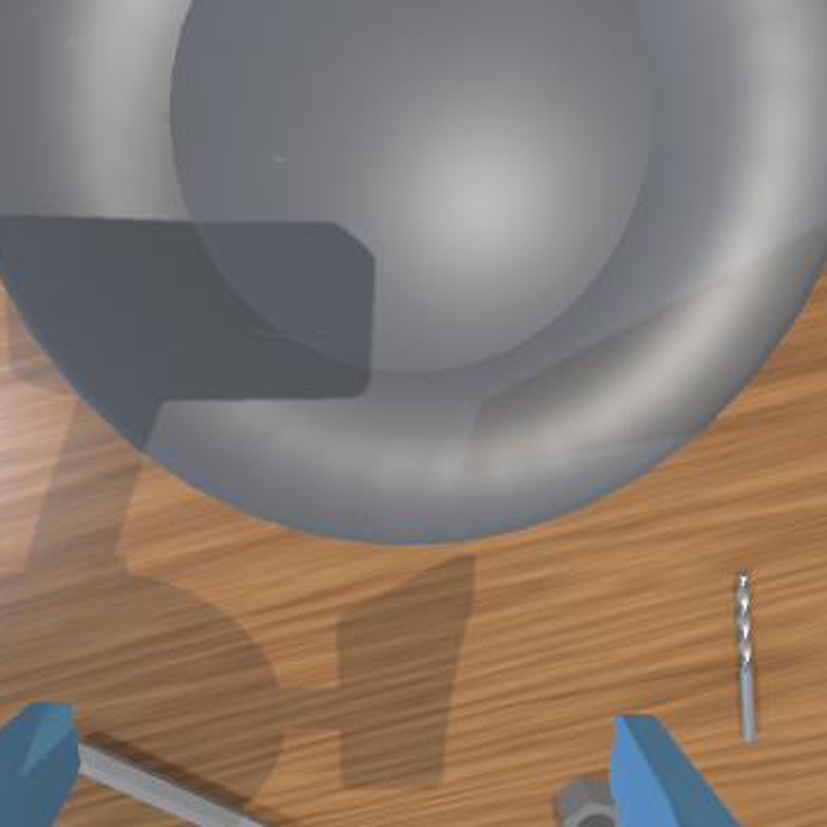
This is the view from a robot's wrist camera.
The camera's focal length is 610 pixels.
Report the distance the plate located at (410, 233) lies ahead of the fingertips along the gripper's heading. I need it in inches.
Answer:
Roughly 3.1 in ahead of the tips.
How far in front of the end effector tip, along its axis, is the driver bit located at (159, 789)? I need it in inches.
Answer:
Around 2.9 in to go.
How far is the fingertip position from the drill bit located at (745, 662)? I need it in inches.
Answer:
About 5.9 in from the drill bit located at (745, 662).
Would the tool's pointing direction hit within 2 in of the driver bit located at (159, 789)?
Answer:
no
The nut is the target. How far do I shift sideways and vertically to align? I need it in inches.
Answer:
Shift it 2.6 in to the right and 3.7 in down.
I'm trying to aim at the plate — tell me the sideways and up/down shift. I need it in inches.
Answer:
The offset is 0.4 in to the right and 3.1 in up.
